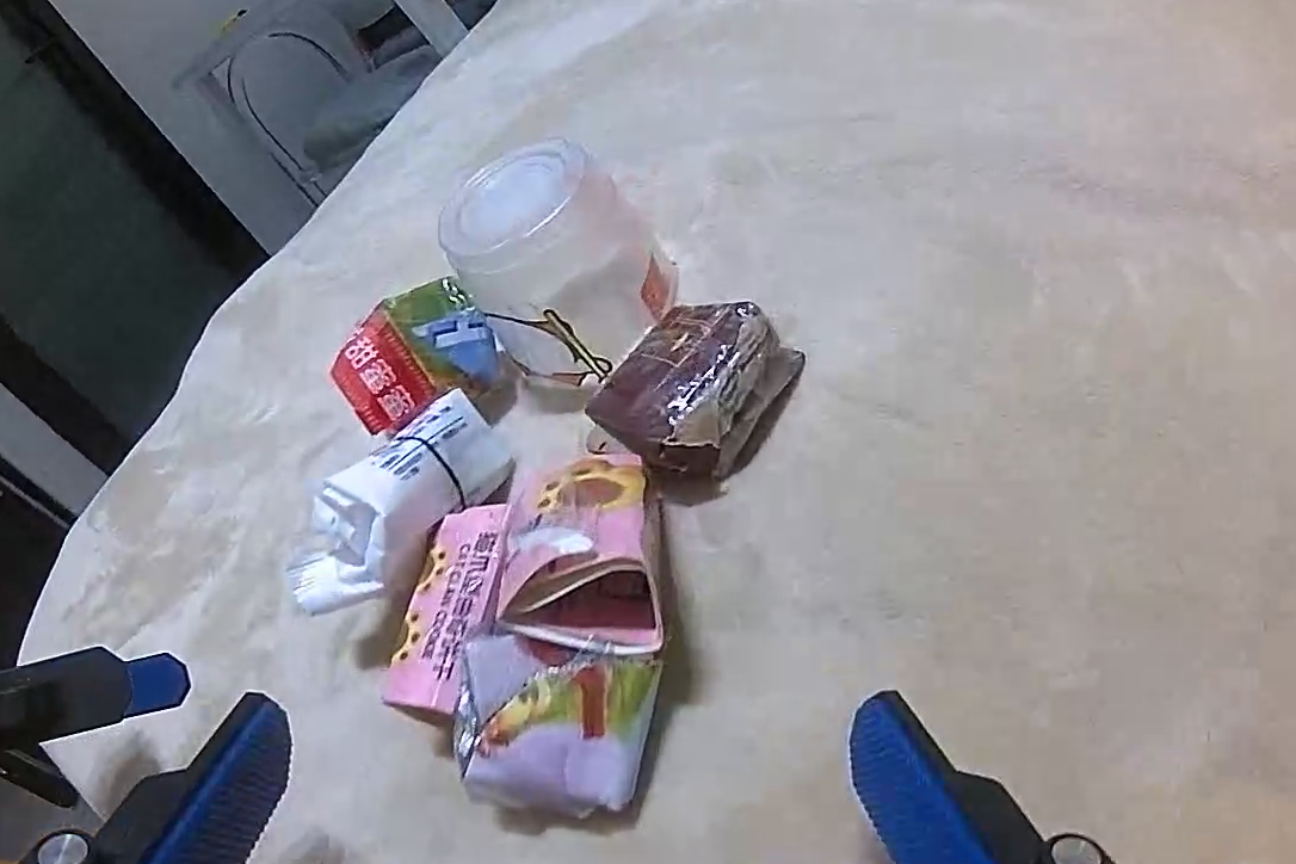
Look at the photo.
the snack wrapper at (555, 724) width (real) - 4.5 centimeters
